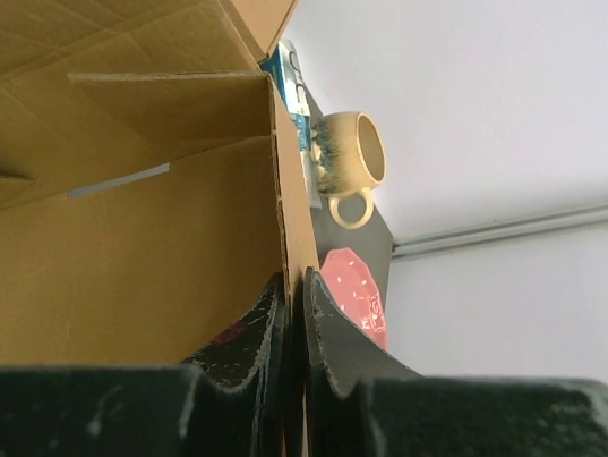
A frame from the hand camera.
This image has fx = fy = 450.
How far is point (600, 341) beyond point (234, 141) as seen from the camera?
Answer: 14.6 in.
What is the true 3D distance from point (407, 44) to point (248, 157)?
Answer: 18.2 in.
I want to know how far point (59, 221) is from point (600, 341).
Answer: 24.3 in.
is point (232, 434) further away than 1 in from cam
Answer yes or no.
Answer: Yes.
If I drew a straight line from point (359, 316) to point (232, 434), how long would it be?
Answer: 21.6 in.
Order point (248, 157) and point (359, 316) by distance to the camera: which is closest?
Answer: Point (248, 157).
